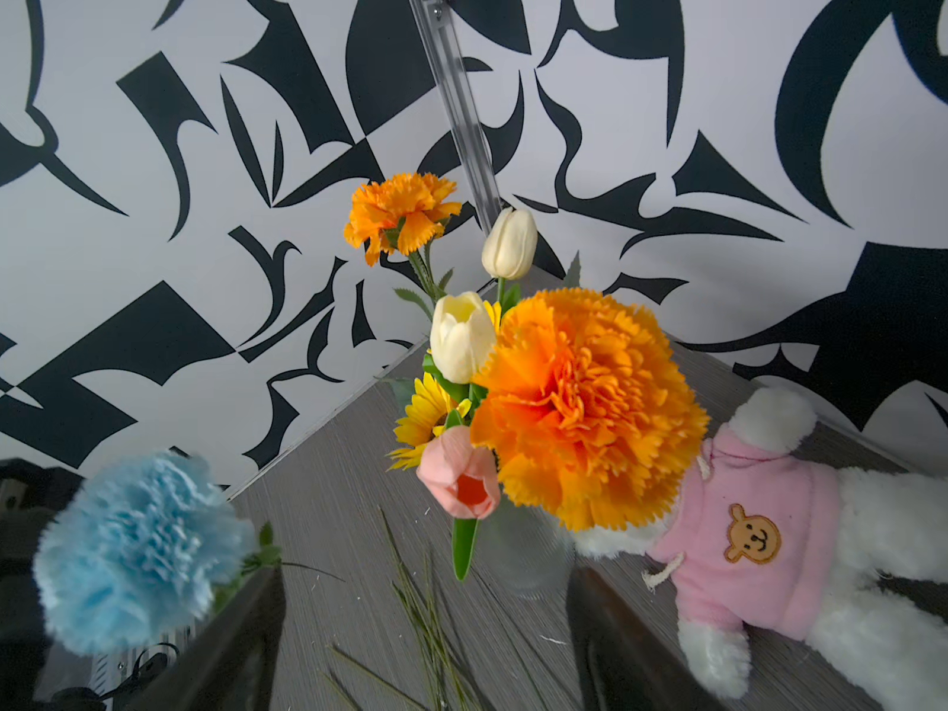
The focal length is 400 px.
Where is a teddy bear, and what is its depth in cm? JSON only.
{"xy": [780, 534], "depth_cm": 27.9}
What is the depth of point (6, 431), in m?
0.503
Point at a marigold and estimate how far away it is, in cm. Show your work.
Position in the image: (591, 420)
Edge pixels: (486, 361), (693, 459)
Span in pixels = sqrt((693 - 486)^2 + (459 - 361)^2) = 229 px
Real span: about 6.8 cm
Depth = focal length * real span / span in pixels = 400 * 6.8 / 229 = 11.9 cm
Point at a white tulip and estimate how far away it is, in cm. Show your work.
Position in the image: (512, 243)
Edge pixels: (488, 237), (535, 250)
Span in pixels = sqrt((535 - 488)^2 + (250 - 237)^2) = 49 px
Real span: about 3.3 cm
Depth = focal length * real span / span in pixels = 400 * 3.3 / 49 = 26.9 cm
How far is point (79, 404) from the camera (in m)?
0.530
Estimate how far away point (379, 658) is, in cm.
41.4
